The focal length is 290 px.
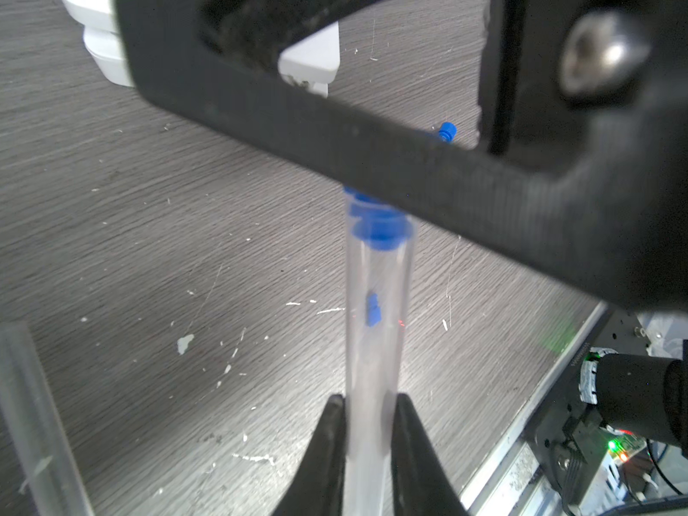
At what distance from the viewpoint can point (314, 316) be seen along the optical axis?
0.206 m

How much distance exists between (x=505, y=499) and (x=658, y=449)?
20.7cm

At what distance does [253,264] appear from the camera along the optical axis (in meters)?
0.199

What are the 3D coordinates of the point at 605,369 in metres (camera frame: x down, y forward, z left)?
(0.096, 0.252, -0.239)

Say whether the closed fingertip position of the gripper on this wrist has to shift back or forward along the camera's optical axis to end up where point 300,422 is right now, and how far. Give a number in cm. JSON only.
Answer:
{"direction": "forward", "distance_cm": 9.3}

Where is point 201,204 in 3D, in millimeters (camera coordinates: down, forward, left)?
(-34, 194, 93)

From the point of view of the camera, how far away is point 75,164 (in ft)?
0.573

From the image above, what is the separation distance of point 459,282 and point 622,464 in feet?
0.792

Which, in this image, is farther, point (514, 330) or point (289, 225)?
point (514, 330)

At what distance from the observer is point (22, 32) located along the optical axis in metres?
0.179

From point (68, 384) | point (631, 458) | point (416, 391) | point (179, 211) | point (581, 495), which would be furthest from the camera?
point (631, 458)

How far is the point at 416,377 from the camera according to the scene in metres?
0.223

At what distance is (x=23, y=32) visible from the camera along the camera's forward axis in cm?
17.9

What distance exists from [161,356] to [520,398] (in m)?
0.283

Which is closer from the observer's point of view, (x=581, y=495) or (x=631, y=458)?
(x=581, y=495)

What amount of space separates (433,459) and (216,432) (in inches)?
5.95

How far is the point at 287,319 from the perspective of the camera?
19.9 cm

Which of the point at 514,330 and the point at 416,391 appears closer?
the point at 416,391

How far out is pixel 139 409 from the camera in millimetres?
163

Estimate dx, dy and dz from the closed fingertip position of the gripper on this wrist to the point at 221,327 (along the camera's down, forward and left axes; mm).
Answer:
(-8, 89, 81)

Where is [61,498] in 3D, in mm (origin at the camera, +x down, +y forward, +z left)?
(107, 148, 134)

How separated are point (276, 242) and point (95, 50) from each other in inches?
5.48

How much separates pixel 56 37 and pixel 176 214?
124 mm

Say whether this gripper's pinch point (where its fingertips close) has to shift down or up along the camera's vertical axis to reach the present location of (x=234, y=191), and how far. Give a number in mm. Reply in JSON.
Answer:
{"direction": "up", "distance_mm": 92}

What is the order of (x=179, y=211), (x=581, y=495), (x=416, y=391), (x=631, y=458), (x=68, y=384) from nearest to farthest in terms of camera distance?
(x=68, y=384) → (x=179, y=211) → (x=416, y=391) → (x=581, y=495) → (x=631, y=458)

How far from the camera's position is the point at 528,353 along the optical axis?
0.267m

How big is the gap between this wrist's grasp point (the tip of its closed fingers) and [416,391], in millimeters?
143
